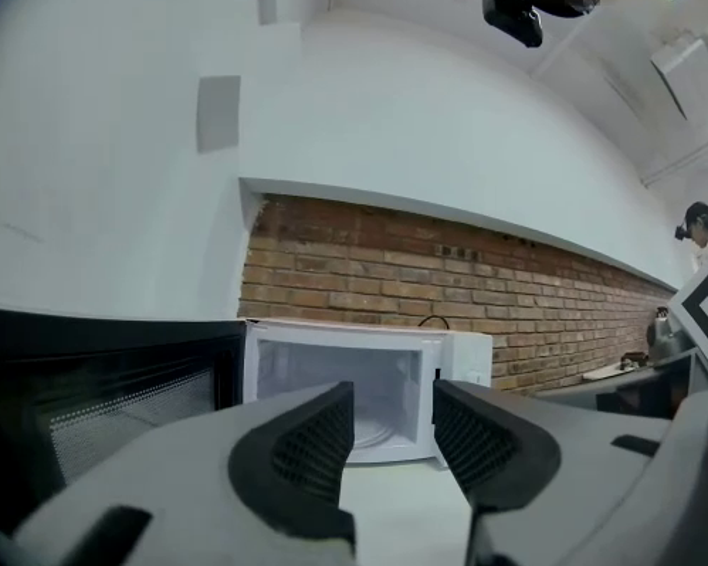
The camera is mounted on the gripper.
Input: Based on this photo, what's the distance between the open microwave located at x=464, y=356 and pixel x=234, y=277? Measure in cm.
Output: 68.9 centimeters.
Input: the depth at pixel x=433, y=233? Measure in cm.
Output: 78.3 centimeters.
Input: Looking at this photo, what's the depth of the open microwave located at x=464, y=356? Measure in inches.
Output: 12.3 inches.
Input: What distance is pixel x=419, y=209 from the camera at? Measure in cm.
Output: 69.6 centimeters.
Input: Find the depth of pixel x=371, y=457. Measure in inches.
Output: 12.4 inches.
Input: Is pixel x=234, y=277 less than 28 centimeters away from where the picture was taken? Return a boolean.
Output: False
